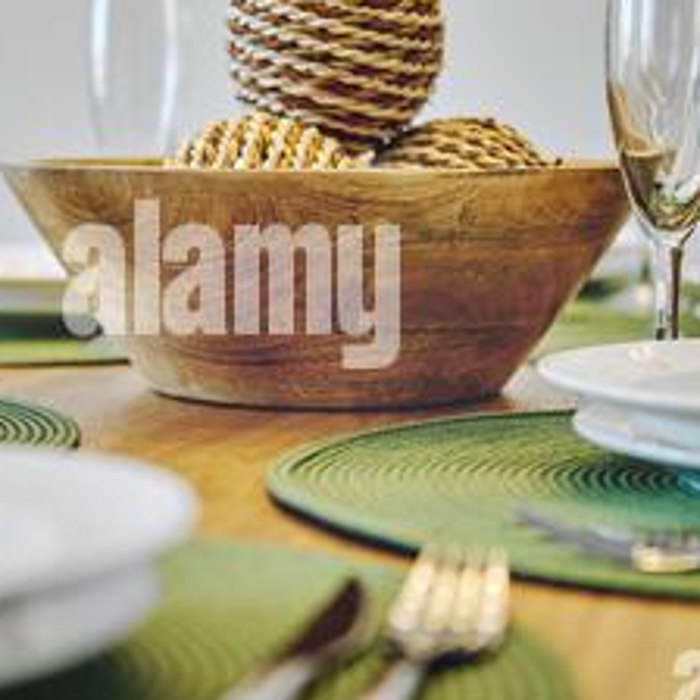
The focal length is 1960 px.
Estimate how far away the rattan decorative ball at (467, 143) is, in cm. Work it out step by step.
Endpoints: (374, 159), (561, 159)
True size ≈ 11.8 cm
Apparent size = 561 − 374 = 187 px
Depth = focal length × true size ÷ apparent size = 1960 × 11.8 ÷ 187 = 123.7 cm
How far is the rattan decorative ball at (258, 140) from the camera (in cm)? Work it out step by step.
Endpoints: (169, 160), (371, 158)
True size ≈ 12.0 cm
Apparent size = √((371 − 169)² + (160 − 158)²) = 202 px
Depth = focal length × true size ÷ apparent size = 1960 × 12.0 ÷ 202 = 116.4 cm
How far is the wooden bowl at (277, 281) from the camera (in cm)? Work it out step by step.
Endpoints: (10, 191), (627, 195)
True size ≈ 36.2 cm
Apparent size = √((627 − 10)² + (195 − 191)²) = 617 px
Depth = focal length × true size ÷ apparent size = 1960 × 36.2 ÷ 617 = 115.0 cm
